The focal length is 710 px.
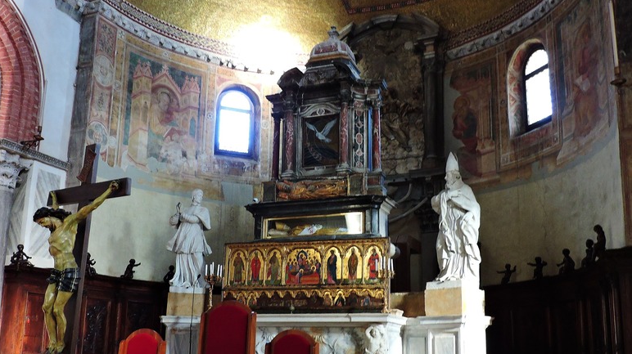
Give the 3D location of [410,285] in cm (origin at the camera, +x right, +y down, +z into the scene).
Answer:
(191, 220, 1440)

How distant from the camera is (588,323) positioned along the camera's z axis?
10.9 meters

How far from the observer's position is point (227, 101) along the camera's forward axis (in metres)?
16.5

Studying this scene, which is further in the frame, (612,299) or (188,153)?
(188,153)

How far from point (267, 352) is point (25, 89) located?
8.34 meters

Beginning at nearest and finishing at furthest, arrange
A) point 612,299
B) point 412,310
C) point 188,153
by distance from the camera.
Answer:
point 612,299 → point 412,310 → point 188,153

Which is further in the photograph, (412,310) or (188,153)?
(188,153)

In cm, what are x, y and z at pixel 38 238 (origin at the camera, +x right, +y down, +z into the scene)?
(-477, 105, 1224)

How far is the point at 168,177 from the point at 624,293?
9.20m

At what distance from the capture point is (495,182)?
14257mm

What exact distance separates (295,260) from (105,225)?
407cm

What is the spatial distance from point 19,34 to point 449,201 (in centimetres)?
805

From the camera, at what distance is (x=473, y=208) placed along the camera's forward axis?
36.2 feet

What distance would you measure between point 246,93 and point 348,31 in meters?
2.75

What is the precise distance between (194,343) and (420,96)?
7.30 m

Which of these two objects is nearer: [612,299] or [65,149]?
[612,299]

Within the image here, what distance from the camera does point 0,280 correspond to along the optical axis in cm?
1170

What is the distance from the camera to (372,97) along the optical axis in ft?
43.6

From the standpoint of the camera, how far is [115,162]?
1405 centimetres

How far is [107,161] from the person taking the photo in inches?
545

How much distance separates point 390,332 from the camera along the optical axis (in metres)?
10.8

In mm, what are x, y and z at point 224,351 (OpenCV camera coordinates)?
(-844, 1613, 6591)

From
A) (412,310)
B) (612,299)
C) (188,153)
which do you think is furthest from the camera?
(188,153)
